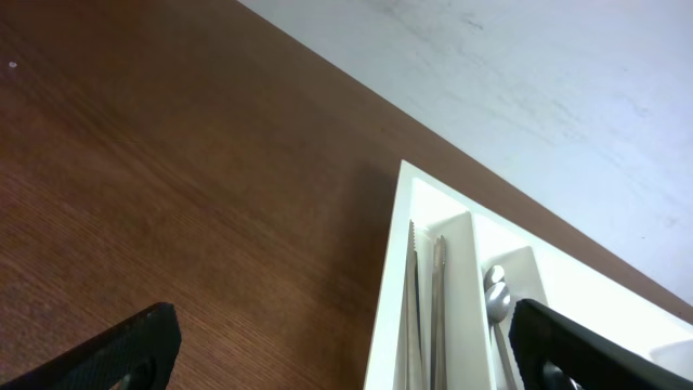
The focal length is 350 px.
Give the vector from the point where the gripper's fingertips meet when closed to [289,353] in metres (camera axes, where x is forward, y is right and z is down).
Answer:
(0.142, -0.038, 0.073)

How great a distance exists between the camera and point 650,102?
19.20 inches

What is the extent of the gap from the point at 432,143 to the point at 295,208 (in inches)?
12.67

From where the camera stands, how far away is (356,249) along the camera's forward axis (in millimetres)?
333

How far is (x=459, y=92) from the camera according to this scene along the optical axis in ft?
1.841

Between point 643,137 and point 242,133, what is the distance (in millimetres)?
565

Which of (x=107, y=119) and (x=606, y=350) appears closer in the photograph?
(x=606, y=350)

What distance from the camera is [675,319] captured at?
0.431 meters

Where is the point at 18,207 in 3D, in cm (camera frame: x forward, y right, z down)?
(21.8, -20.6, 0.7)

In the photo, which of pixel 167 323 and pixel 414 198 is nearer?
pixel 167 323

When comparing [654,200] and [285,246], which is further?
[654,200]

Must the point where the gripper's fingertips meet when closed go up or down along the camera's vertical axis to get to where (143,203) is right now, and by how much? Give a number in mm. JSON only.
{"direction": "up", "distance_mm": 28}

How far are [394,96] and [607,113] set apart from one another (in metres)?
0.318

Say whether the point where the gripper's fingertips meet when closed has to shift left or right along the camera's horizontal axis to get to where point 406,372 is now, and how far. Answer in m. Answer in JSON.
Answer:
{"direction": "right", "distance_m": 0.046}

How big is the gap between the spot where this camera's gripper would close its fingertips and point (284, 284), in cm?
18.5

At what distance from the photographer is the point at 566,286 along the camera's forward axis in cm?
40.8

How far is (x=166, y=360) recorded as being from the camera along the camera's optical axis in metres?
0.090

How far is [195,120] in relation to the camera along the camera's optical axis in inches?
13.73

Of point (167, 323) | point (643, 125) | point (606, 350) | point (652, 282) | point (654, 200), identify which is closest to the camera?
point (606, 350)

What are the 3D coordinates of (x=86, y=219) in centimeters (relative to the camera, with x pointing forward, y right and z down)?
(23.3, -17.5, 1.6)

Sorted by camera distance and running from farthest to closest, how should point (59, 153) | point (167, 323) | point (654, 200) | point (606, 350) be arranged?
point (654, 200)
point (59, 153)
point (167, 323)
point (606, 350)

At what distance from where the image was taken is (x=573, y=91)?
0.510 meters

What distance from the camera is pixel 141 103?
33.0 centimetres

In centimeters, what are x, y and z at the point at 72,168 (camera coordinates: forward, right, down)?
(25.3, -20.0, -2.0)

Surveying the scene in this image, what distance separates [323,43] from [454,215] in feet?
1.244

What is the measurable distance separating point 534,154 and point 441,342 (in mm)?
411

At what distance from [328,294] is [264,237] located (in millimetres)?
70
